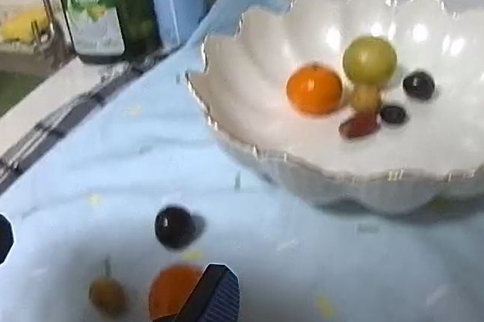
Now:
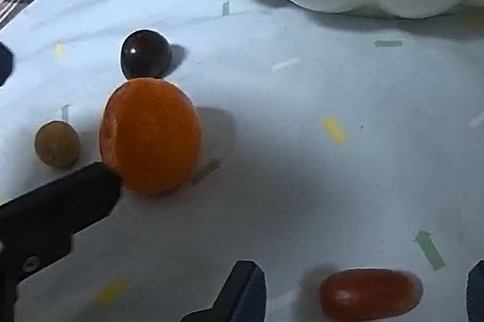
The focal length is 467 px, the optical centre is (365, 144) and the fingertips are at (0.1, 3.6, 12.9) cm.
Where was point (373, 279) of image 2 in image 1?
out of view
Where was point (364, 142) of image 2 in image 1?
[346, 315]
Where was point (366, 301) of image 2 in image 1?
out of view
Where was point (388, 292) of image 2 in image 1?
out of view
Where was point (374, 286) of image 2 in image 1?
out of view
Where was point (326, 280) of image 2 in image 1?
out of view
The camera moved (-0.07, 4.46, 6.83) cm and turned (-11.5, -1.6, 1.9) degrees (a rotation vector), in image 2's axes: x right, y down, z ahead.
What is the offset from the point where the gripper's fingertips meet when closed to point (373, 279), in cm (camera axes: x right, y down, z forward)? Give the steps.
Same point in image 1: out of view, so can't triangulate
Depth by eye: about 13.9 cm
Right of the camera = (x - centre x) * depth / focal length = (373 - 365) * 13.9 / 467 = 0.2 cm
Down from the camera = (y - centre y) * depth / focal length = (279 - 144) * 13.9 / 467 = 4.0 cm
Offset = (right, down, depth) - fingertips = (0.2, 4.0, 13.9) - (0.1, 3.6, 12.9) = (0.1, 0.4, 1.0) cm
Between the fingers? maybe
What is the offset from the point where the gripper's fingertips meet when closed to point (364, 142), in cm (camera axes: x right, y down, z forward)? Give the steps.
Same point in image 1: (346, 315)
Lens distortion: too large to triangulate
Depth by eye: about 18.8 cm
Right of the camera = (x - centre x) * depth / focal length = (364 - 365) * 18.8 / 467 = 0.0 cm
Down from the camera = (y - centre y) * depth / focal length = (142 - 144) * 18.8 / 467 = -0.1 cm
Offset = (right, down, depth) - fingertips = (0.0, -0.1, 18.8) - (0.1, 3.6, 12.9) = (-0.1, -3.7, 5.9) cm
Between the fingers? no
